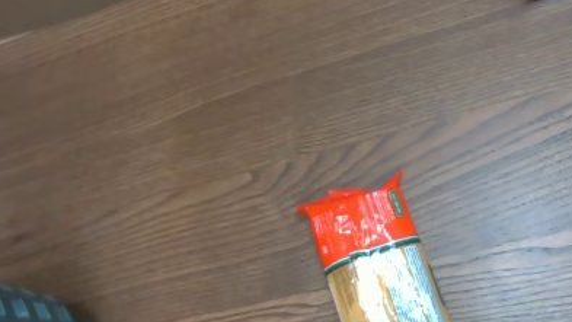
I wonder if the spot at pixel (105, 214) is further away from the camera than the spot at pixel (210, 311). Answer yes or no.
Yes
Please report the distance between the lens and the spot at pixel (173, 251). In centimetres, please.
46.4 cm
Camera distance of the spot at pixel (98, 277)? In centimetres, please.
48.5 cm
Which one's further back, the spot at pixel (88, 273) or the spot at pixel (424, 174)?
The spot at pixel (88, 273)
Camera-to-spot at pixel (530, 303) range? In centimetres, please.
33.7 cm
Please determine how far apart the spot at pixel (88, 273) and the spot at pixel (530, 303) are. In centimetres, please.
41.2 cm
Could you work out the distance between the spot at pixel (98, 277) and the spot at pixel (424, 174)? In centimetres, please.
33.1 cm
